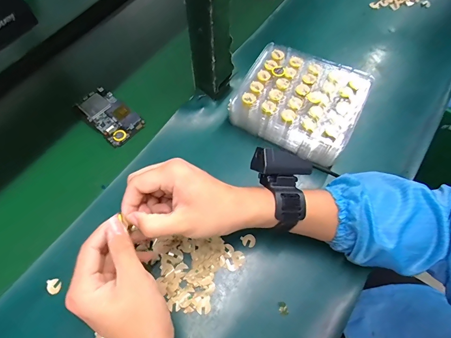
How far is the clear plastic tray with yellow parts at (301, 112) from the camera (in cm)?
48.5
